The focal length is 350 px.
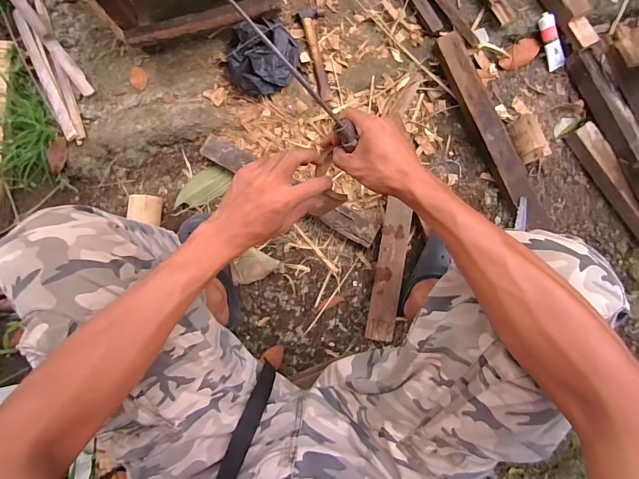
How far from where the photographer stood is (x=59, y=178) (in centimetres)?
85.6

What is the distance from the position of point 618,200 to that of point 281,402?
921 millimetres

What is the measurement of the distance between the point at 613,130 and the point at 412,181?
790 mm

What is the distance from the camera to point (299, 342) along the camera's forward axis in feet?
2.788

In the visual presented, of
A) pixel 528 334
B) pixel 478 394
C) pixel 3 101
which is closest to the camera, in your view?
pixel 528 334

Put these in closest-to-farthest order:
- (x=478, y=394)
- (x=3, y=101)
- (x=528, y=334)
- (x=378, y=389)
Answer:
(x=528, y=334)
(x=478, y=394)
(x=378, y=389)
(x=3, y=101)

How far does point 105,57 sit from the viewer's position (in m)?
0.864

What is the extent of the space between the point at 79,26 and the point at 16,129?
29.7 centimetres

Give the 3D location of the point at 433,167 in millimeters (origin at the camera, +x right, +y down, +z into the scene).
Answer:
(289, -184, 875)

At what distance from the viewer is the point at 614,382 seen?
265 millimetres

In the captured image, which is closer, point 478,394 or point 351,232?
point 478,394

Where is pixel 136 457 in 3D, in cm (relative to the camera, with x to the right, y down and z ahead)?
(-19.7, 23.5, 40.5)

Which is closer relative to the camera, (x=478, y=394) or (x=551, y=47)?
(x=478, y=394)

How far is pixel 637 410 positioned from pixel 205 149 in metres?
0.852

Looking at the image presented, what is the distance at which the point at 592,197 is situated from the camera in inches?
34.41

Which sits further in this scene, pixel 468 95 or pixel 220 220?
pixel 468 95

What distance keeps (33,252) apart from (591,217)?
43.09 inches

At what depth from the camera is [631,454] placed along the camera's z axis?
24.2cm

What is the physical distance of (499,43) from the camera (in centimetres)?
87.2

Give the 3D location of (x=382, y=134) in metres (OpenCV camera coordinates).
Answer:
(0.069, -0.114, 0.375)

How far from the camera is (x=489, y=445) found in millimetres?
373

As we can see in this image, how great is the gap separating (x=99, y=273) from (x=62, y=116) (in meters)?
0.674

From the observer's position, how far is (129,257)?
0.417 m
